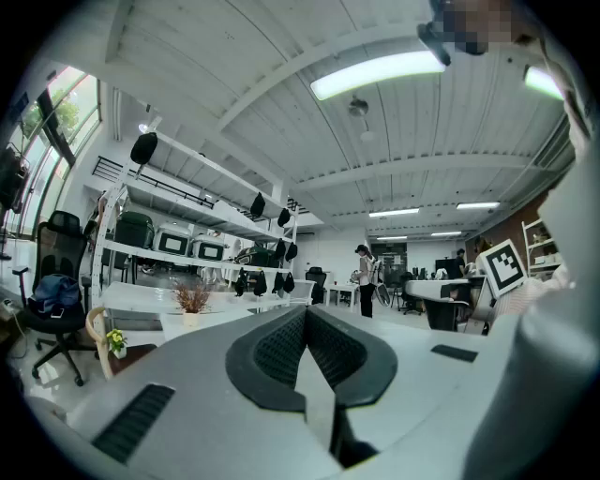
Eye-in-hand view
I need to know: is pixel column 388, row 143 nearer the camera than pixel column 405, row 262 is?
Yes
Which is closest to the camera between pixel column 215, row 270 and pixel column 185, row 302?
Pixel column 185, row 302
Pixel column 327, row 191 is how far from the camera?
Roughly 10.8 feet
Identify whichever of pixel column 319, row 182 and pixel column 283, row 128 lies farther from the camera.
Pixel column 319, row 182
